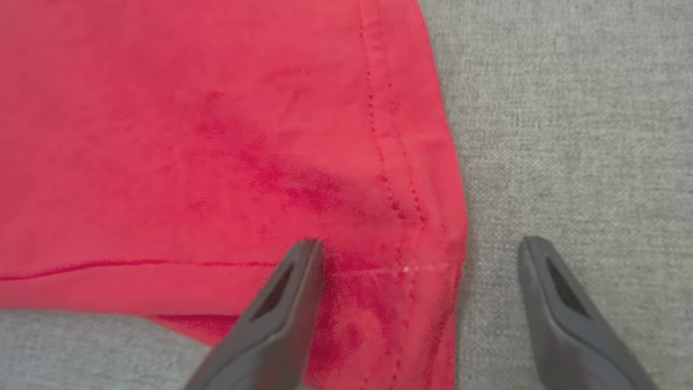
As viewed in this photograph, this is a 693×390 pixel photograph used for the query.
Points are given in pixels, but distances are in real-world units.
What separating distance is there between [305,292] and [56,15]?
0.13m

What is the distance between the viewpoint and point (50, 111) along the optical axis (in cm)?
16.0

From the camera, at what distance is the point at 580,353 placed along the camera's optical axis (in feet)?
0.23

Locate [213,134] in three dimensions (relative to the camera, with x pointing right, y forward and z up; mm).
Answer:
(-33, 136, 15)

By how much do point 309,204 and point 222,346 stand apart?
0.146 feet

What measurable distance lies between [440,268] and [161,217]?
73mm

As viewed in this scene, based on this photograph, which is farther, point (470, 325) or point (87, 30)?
point (87, 30)

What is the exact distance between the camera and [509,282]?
95 millimetres

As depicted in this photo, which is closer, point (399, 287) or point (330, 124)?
point (399, 287)

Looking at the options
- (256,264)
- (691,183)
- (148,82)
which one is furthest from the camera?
(148,82)

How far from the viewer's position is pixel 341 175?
11.4cm

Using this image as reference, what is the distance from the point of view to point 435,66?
0.434 ft

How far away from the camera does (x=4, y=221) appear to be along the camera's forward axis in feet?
0.49

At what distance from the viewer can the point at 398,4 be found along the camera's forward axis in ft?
0.47

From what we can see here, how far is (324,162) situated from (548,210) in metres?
0.05

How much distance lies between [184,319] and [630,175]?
10.6 centimetres

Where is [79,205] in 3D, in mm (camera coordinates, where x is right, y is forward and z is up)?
(-69, 143, -3)

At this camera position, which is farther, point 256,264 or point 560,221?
point 256,264

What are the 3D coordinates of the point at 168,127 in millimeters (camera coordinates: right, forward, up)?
(-46, 143, 17)

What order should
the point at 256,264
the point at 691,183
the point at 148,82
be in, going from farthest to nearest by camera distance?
the point at 148,82, the point at 256,264, the point at 691,183

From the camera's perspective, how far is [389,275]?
103 mm

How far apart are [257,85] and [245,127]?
0.01 m

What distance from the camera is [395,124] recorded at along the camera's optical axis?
0.12 metres
